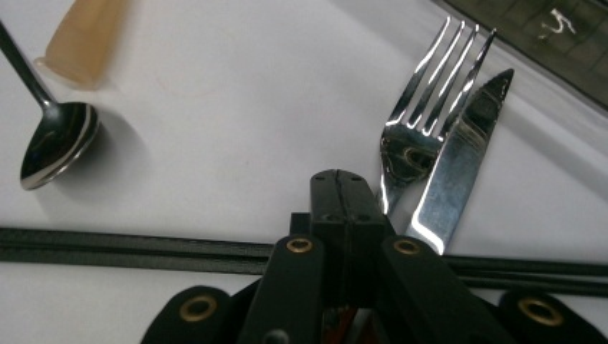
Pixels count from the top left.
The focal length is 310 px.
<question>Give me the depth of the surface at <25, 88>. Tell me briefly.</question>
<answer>Roughly 14.4 cm from the viewpoint.</answer>
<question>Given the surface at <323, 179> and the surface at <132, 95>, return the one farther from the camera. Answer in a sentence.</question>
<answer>That's the surface at <132, 95>.</answer>
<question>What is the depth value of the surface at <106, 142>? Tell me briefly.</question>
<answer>Estimated at 13.2 cm.</answer>
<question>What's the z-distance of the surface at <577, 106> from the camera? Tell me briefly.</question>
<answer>Maybe 12.1 cm.</answer>
